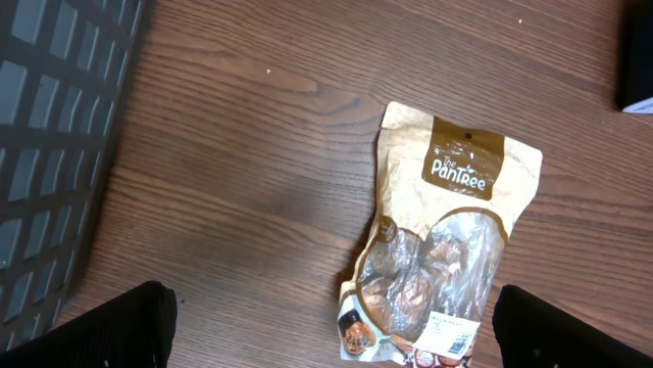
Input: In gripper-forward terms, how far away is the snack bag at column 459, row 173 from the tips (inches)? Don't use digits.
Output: eight inches
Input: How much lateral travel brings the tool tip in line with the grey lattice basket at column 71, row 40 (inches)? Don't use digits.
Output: five inches to the left
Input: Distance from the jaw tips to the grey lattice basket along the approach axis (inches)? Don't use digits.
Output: five inches
